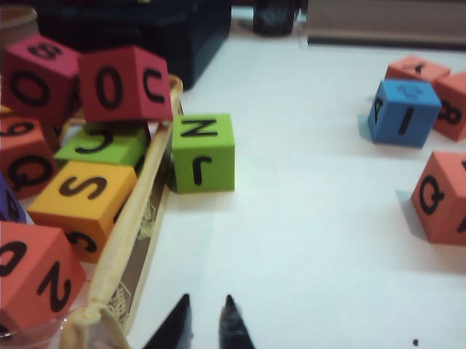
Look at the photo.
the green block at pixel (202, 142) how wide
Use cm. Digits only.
4.9
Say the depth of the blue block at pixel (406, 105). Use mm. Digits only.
321
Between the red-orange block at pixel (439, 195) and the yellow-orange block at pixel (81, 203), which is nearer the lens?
yellow-orange block
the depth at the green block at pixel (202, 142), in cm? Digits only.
26.4
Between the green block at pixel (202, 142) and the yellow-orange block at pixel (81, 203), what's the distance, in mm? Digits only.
99
